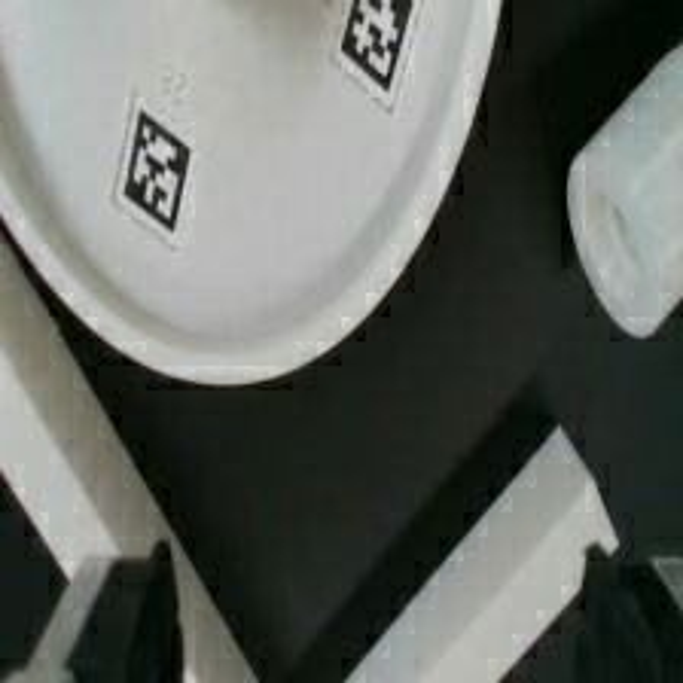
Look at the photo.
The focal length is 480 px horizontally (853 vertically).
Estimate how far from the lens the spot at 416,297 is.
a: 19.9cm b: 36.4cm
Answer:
a: 19.9cm
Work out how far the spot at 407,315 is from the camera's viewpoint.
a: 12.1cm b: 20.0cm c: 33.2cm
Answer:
b: 20.0cm
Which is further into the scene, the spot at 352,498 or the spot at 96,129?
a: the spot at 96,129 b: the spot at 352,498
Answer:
b: the spot at 352,498
